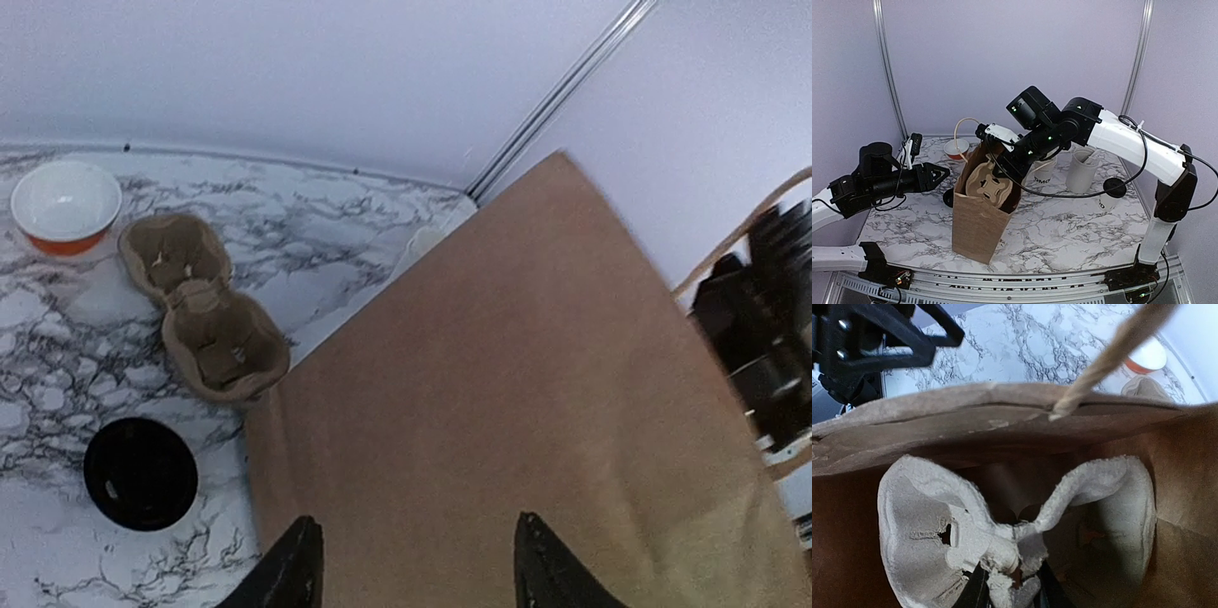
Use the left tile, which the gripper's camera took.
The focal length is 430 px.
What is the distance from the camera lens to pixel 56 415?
0.832 feet

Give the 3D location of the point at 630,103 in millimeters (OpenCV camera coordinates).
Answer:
(438, -424, 723)

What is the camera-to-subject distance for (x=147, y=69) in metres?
0.409

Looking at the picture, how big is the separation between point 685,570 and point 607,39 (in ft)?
3.126

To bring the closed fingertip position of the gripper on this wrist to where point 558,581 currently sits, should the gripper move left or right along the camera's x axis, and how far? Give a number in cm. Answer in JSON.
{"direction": "right", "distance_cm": 2.5}

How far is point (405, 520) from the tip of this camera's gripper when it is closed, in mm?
110

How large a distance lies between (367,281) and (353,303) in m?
0.052

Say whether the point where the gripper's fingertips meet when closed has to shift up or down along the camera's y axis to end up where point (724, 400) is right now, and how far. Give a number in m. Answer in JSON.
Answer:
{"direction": "up", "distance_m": 0.025}

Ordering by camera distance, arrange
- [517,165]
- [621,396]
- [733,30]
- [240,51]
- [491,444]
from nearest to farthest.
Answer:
1. [621,396]
2. [491,444]
3. [240,51]
4. [733,30]
5. [517,165]

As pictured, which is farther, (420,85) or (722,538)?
(420,85)

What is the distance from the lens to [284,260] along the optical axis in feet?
1.662

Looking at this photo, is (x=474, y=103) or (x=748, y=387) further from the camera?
(x=474, y=103)

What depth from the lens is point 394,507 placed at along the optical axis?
0.653 feet

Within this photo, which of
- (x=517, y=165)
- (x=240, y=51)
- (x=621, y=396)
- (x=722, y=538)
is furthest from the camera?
(x=517, y=165)

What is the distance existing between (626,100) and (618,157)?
125mm

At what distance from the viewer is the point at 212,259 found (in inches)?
15.42

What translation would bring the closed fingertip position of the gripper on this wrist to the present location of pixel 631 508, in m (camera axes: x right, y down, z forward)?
(0.070, 0.011, 0.025)

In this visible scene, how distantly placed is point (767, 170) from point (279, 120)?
834 mm

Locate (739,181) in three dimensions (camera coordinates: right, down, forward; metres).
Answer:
(0.589, -0.236, 0.594)

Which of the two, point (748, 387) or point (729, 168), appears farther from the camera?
point (729, 168)

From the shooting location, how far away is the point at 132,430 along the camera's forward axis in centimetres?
27.4

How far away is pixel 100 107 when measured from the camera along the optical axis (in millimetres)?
409

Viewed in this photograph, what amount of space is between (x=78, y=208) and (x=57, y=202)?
27 millimetres

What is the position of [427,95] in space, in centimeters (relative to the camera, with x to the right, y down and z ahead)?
(2.3, -38.1, 68.8)

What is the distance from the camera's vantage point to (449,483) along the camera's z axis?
178 millimetres

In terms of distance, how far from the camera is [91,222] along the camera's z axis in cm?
34.2

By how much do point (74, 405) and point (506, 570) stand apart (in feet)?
1.108
